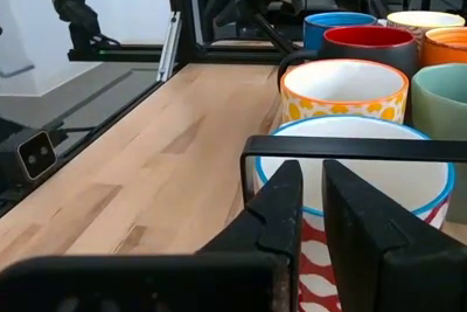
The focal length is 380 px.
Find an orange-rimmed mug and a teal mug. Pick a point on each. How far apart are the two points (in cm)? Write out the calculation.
Orange-rimmed mug: pixel (336, 85), depth ~ 29.1 cm
Teal mug: pixel (443, 85), depth ~ 30.9 cm
Gap in the image plane ~ 9.0 cm
Depth gap = 30.9 - 29.1 = 1.8 cm
Total distance = sqrt(gap in the image plane**2 + depth gap**2) = sqrt(9.0**2 + 1.8**2) = 9.2 cm
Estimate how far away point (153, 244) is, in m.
0.334
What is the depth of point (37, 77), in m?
2.929
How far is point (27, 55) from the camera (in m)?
2.832
